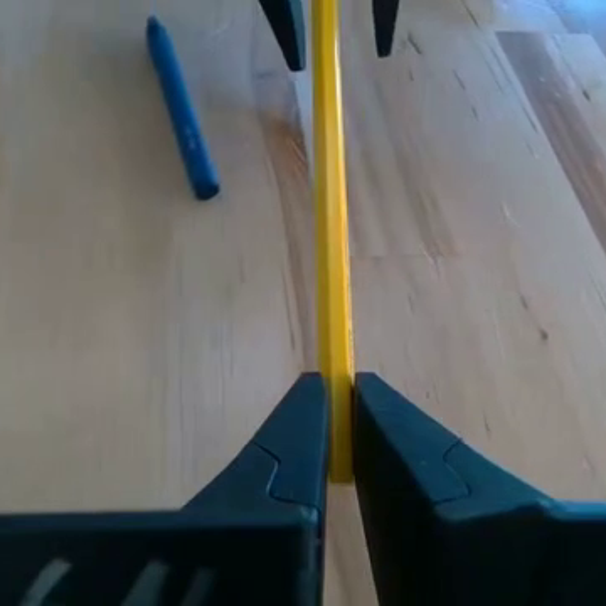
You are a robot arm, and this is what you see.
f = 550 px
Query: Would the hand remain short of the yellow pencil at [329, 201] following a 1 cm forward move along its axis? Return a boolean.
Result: True
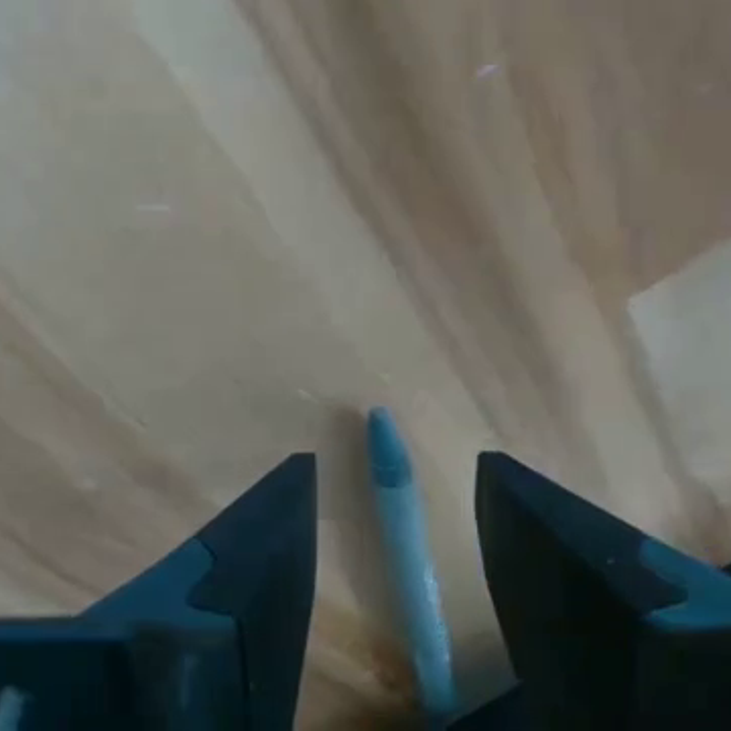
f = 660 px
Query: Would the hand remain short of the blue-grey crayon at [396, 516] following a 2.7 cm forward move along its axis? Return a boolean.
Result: False
